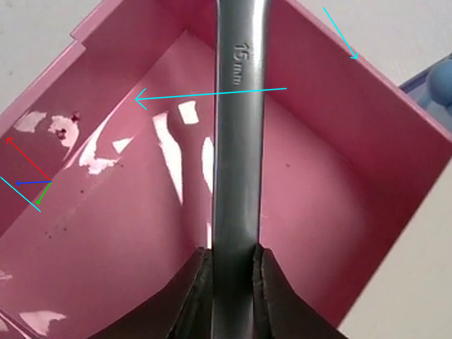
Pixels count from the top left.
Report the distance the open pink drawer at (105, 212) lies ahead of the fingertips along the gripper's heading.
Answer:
4.8 cm
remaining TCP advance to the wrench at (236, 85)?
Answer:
2.6 cm
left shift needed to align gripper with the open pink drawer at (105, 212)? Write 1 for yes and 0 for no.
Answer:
1
